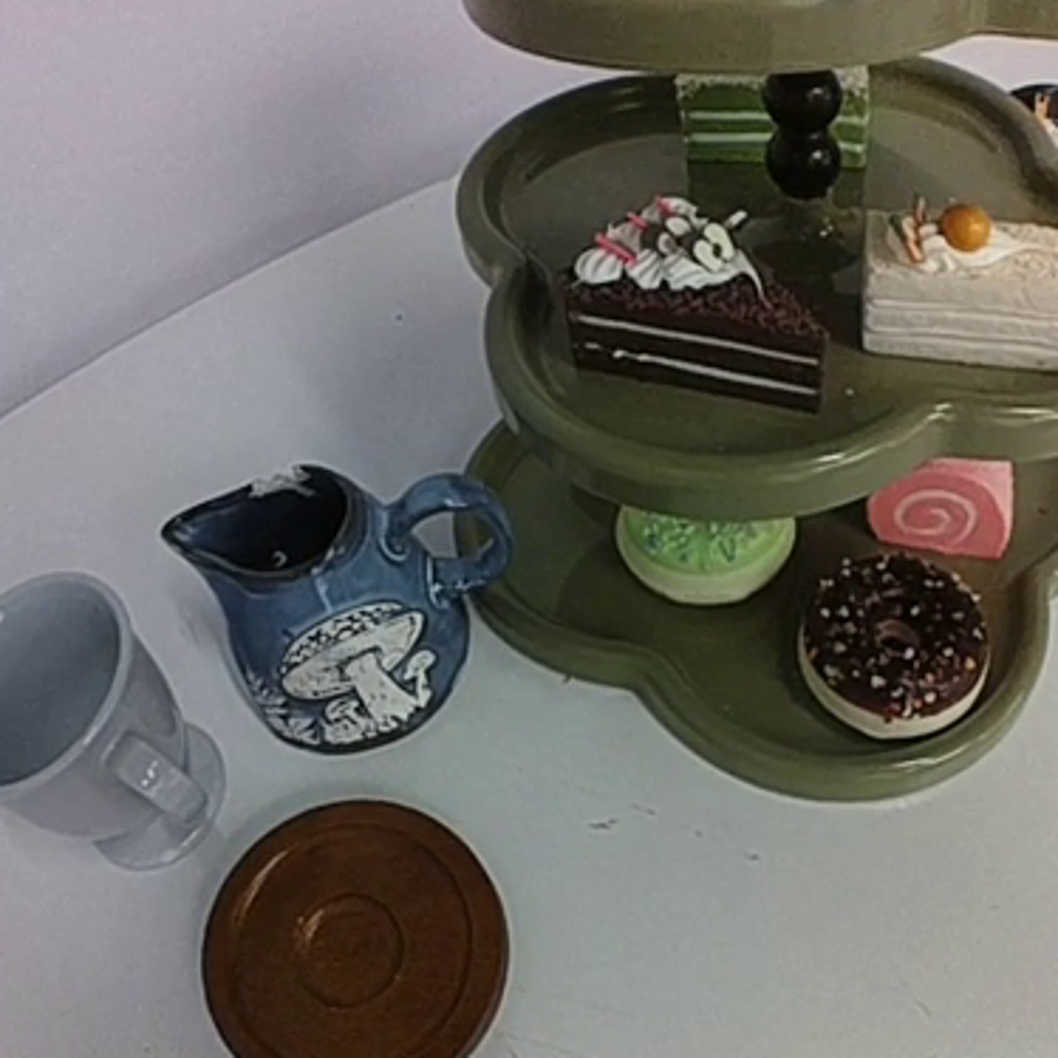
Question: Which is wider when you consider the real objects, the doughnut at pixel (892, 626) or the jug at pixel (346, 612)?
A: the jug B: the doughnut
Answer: A

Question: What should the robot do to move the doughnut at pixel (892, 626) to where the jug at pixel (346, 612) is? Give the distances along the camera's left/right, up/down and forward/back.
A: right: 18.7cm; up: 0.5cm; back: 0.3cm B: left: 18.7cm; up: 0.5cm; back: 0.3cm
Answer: B

